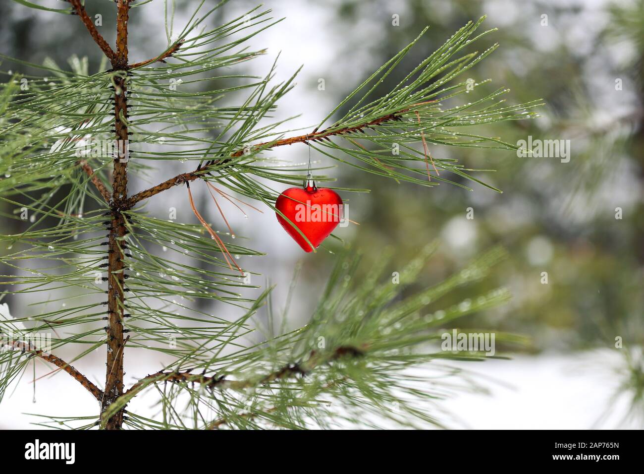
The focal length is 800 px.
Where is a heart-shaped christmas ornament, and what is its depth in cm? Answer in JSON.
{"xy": [309, 213], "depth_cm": 63.6}
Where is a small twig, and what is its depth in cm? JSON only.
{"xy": [257, 147], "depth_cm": 62.5}
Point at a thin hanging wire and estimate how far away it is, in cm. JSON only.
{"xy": [308, 170], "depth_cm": 65.2}
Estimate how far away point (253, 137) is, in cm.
64.2
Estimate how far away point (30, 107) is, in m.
0.647
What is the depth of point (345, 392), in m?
0.573
